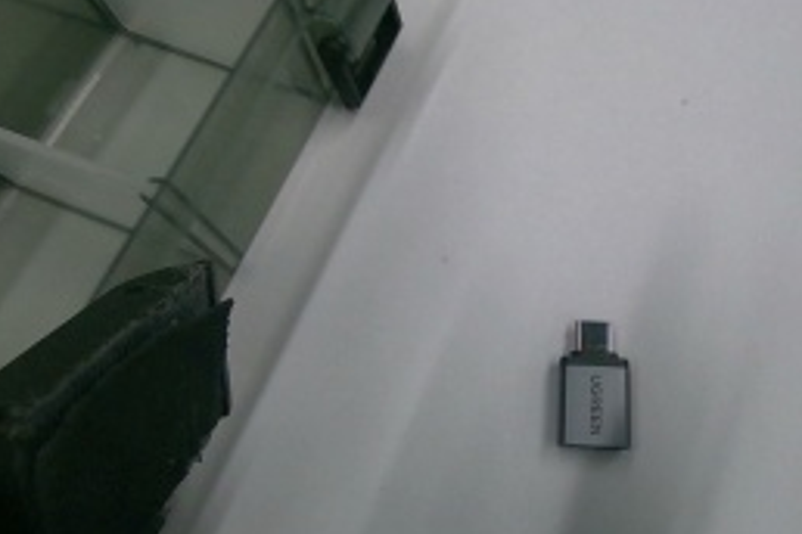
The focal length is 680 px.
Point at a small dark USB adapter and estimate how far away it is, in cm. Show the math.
Position in the image: (595, 367)
Opposite edges: (595, 324), (595, 448)
Apparent size = 448 - 324 = 124 px
Physical size ≈ 2.6 cm
Depth = focal length · physical size / apparent size = 680 · 2.6 / 124 = 14.3 cm
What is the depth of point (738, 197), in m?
0.162
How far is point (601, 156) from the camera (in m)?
0.167
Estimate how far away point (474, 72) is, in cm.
17.7
